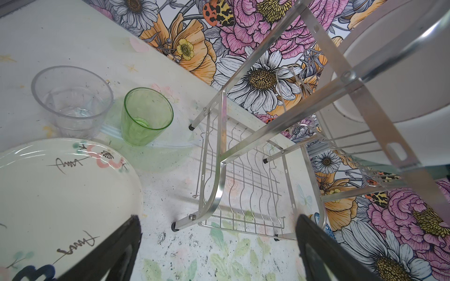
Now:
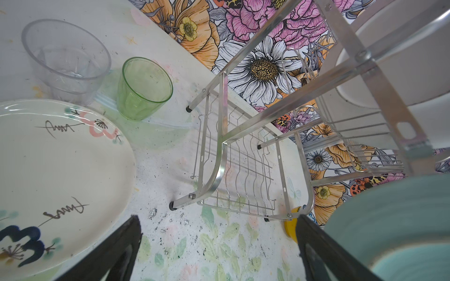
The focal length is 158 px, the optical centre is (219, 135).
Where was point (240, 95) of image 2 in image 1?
[241, 105]
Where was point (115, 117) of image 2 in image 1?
[120, 145]
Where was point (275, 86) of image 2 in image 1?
[275, 94]
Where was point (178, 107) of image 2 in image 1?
[180, 126]
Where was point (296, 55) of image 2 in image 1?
[293, 63]
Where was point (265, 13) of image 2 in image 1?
[258, 27]
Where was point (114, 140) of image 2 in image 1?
[120, 169]
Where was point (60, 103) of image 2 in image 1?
[68, 140]
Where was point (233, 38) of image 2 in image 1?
[229, 53]
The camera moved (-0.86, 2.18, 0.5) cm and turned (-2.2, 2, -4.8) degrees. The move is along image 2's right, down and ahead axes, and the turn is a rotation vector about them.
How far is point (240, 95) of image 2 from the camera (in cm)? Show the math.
Match in image 1: (241, 105)
Lens distortion: small
With the camera's turn undone = (241, 105) rotated by (2.2, -2, 4.8) degrees = (238, 101)
Parallax in y = 101 - 95 = 6 px, too small to triangulate
Depth by eye: about 69.1 cm
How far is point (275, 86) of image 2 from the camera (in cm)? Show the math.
Match in image 1: (275, 94)
Lens distortion: small
With the camera's turn undone = (275, 94) rotated by (2.2, -2, 4.8) degrees = (273, 93)
Parallax in y = 93 - 86 = 7 px, too small to triangulate
Depth by eye: about 64.0 cm
